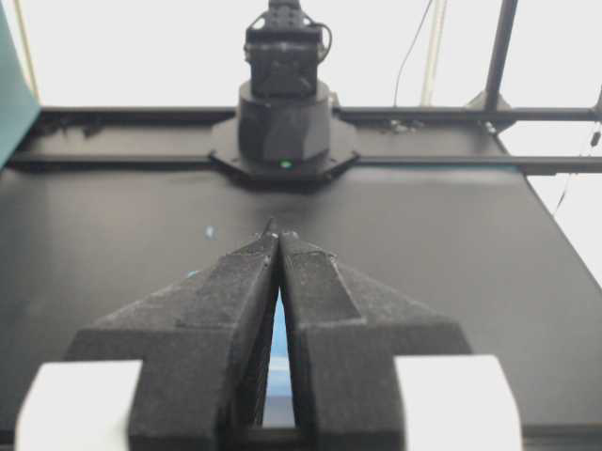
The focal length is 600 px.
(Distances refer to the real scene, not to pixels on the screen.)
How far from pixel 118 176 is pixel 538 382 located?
0.480 m

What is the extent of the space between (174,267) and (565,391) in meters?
0.322

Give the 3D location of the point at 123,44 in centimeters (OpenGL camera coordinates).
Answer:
(-26.8, 28.6, -96.3)

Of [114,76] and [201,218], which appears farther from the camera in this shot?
[114,76]

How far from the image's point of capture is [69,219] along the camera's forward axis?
595 mm

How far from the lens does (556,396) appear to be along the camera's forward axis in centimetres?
40.3

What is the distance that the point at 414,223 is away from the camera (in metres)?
0.594

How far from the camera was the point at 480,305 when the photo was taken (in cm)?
48.3

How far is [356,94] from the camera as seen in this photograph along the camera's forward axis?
99.8 centimetres

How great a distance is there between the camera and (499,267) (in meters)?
0.532

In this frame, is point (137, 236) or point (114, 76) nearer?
point (137, 236)

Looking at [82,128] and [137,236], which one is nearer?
[137,236]

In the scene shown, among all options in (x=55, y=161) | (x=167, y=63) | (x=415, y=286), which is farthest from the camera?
(x=167, y=63)

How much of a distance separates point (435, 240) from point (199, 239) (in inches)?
8.80

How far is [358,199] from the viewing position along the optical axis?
2.083 feet

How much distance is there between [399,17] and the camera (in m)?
0.931

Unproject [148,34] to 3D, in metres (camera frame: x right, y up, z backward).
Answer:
(-0.227, 0.300, -0.954)

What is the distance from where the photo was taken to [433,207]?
0.625 metres

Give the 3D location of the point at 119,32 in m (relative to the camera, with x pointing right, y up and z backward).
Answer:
(-0.272, 0.302, -0.952)

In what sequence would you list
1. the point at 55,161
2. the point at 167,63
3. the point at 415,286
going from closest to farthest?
the point at 415,286, the point at 55,161, the point at 167,63

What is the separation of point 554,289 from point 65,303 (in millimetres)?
405

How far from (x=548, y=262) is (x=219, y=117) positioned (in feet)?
1.527

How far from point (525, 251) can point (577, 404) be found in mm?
185
